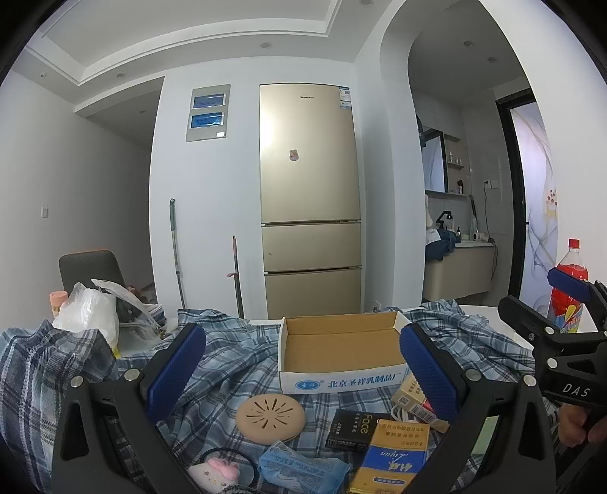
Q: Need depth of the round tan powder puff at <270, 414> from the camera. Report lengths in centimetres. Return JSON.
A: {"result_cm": 22.4}
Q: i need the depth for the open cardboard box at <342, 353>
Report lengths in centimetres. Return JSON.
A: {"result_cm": 38.0}
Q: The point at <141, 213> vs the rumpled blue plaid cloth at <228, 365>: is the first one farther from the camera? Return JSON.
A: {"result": true}
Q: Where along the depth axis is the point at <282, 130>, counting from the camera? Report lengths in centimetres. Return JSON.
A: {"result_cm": 110.7}
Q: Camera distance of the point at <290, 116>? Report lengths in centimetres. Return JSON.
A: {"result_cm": 110.0}
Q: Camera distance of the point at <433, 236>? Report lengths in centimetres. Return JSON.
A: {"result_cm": 139.6}
